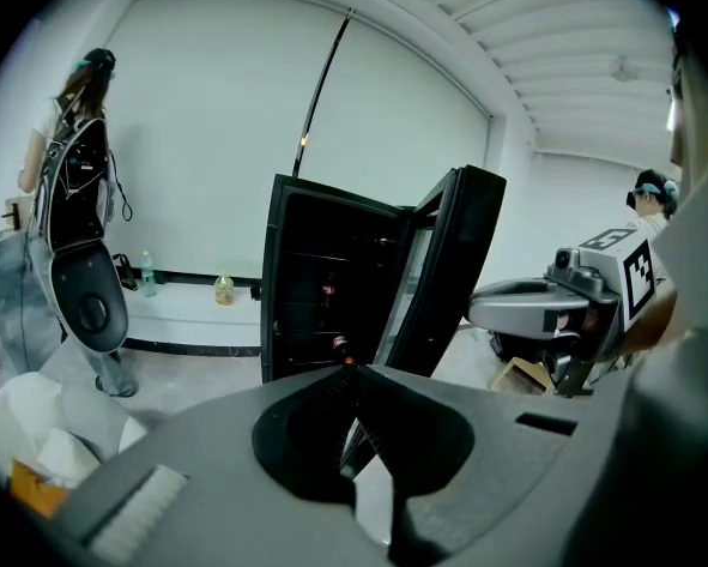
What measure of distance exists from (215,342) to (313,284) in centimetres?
79.1

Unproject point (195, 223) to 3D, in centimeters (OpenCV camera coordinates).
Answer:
(-91.4, -34.0, 82.1)

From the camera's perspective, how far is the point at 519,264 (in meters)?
1.950

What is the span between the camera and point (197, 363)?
86.1 cm

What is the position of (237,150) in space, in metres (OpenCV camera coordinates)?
(-0.651, -0.736, 0.766)

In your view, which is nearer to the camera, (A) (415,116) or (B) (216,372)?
(B) (216,372)

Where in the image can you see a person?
(34,160)

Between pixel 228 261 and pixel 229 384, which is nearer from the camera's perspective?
pixel 229 384

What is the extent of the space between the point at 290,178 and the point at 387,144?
1135 mm

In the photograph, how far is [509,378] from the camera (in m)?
1.324

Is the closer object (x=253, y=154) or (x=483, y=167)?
(x=253, y=154)

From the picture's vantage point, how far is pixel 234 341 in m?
0.979

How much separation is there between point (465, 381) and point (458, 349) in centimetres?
48.5

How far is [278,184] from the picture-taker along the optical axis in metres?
0.328

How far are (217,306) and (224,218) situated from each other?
0.504 metres

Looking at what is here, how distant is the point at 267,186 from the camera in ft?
3.010

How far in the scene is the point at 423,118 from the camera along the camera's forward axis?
3.508ft

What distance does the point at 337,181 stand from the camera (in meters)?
1.081
